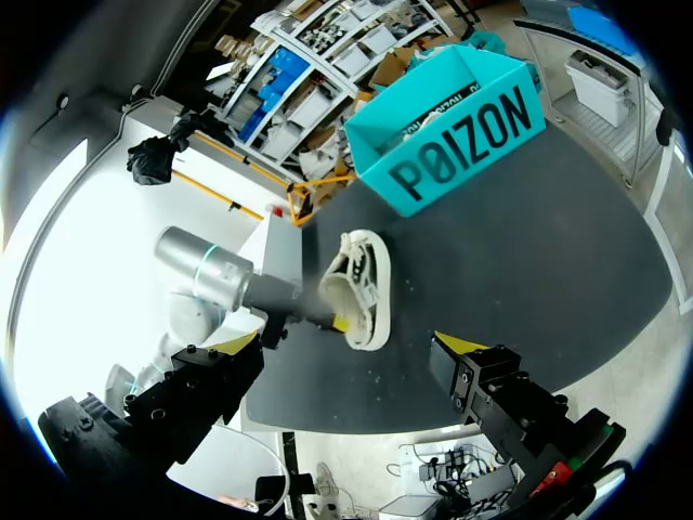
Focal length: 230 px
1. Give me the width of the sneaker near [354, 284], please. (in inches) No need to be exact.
5
